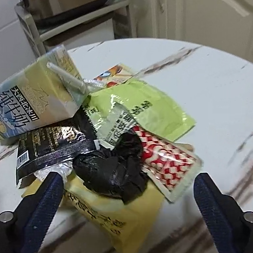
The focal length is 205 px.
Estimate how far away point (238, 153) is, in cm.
16.6
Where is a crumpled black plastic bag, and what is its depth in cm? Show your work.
Pixel: (116, 171)
Edges: (86, 186), (142, 160)
Span in the image = √((142 - 86)² + (186 - 160)²) = 62 px
True span ≈ 4.4 cm
Depth = focal length × true span / span in the image = 205 × 4.4 / 62 = 14.5 cm
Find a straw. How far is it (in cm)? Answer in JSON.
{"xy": [68, 79], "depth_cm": 14.3}
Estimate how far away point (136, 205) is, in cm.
14.3
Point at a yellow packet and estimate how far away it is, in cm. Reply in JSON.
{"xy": [126, 217], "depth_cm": 13.4}
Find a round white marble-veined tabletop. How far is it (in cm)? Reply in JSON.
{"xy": [245, 107], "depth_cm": 19.6}
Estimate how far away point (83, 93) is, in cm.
15.9
